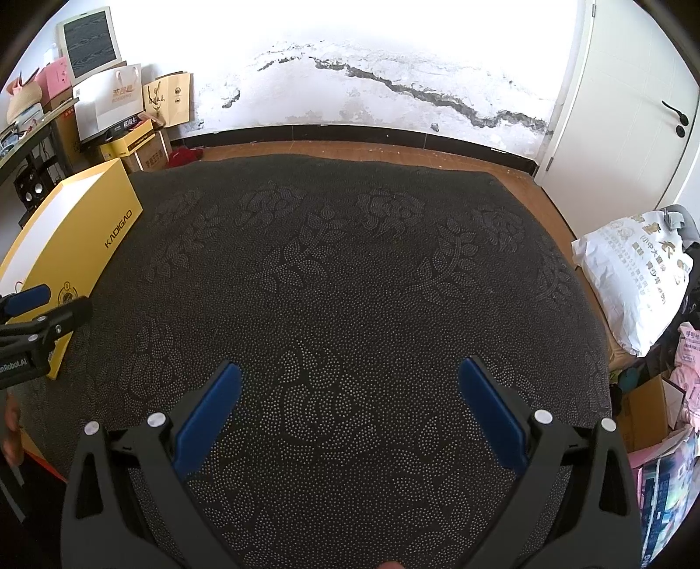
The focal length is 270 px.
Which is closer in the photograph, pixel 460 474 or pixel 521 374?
pixel 460 474

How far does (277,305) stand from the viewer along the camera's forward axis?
248mm

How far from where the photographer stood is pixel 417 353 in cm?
22.5

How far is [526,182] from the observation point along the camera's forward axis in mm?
1368

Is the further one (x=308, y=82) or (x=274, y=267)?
(x=308, y=82)

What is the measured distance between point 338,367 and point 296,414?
2.05 inches

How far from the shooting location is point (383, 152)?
1.386 meters

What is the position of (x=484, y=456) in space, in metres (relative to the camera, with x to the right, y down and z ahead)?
(0.110, 0.139, 0.168)

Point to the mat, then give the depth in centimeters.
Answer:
(350, 262), 28.3 centimeters

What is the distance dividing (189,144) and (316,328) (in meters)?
1.881

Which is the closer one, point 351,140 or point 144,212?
point 144,212

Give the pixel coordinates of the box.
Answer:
(82, 245)

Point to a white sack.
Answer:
(634, 280)

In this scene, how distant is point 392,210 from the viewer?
0.341 metres

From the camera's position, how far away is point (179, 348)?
213 mm

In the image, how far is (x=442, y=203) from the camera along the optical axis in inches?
14.14

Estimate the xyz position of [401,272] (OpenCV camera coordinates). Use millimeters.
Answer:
(52, -15, 278)

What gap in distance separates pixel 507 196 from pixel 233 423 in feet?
1.658

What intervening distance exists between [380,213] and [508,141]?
160.6 centimetres

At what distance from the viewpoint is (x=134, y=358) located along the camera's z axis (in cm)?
20.0

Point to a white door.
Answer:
(634, 109)
